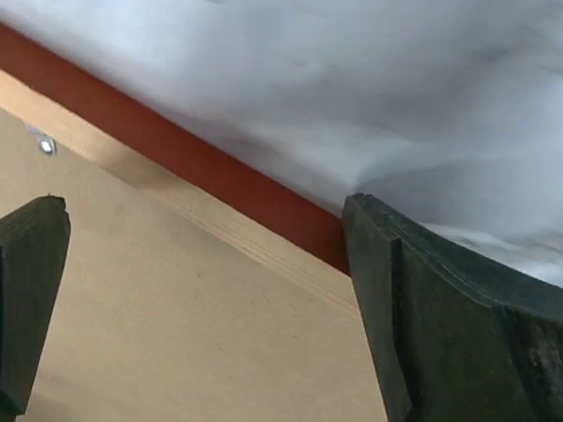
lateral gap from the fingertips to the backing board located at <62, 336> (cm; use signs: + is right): -7.5
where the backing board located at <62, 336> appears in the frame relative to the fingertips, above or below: below
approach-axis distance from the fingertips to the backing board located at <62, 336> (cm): 1.1
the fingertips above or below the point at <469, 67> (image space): below
